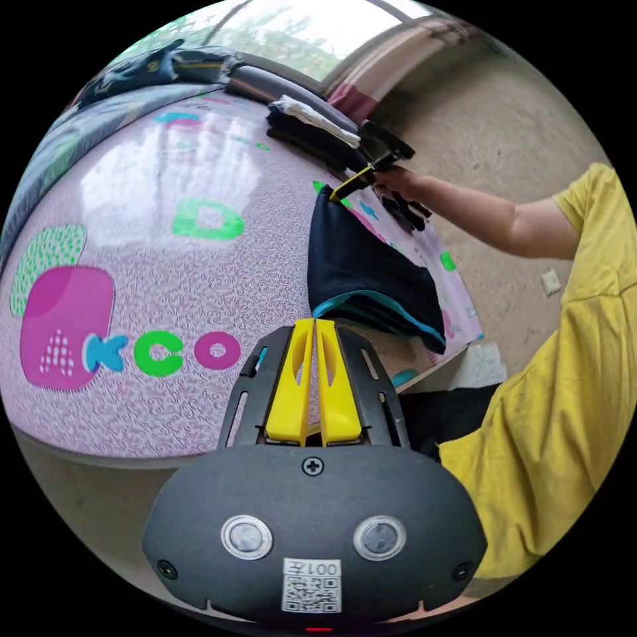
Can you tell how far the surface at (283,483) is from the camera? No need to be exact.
Roughly 42 millimetres
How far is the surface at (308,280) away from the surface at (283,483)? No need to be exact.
Roughly 264 millimetres
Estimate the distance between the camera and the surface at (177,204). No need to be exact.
Roughly 200 millimetres
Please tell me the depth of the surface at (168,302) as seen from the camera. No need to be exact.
Roughly 161 millimetres
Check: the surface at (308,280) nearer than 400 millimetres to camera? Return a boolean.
True
